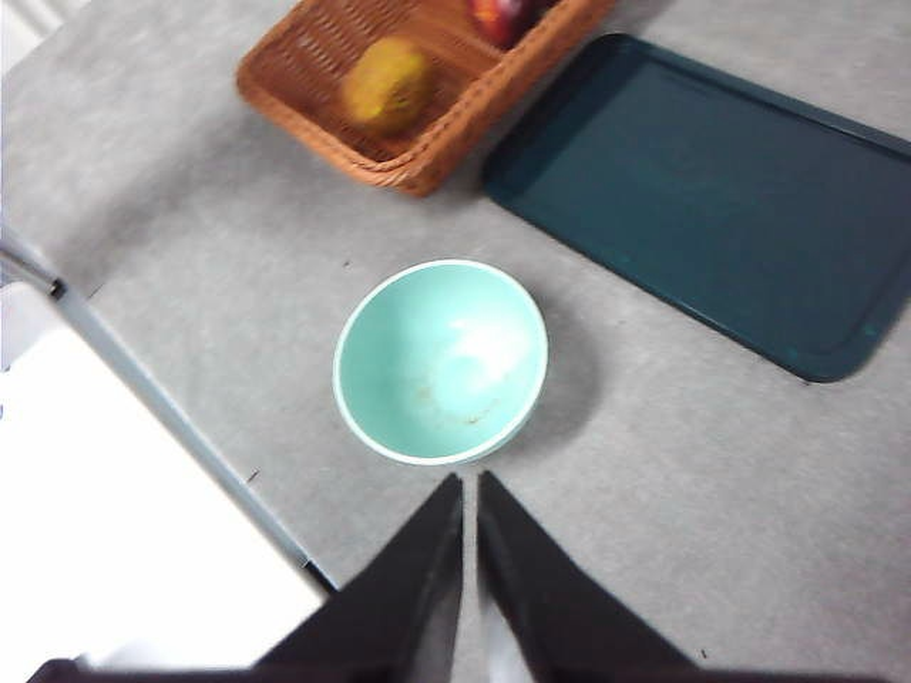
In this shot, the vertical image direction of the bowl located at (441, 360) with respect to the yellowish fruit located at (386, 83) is down.
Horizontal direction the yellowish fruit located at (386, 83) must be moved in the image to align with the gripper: right.
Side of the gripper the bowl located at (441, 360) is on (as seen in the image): left
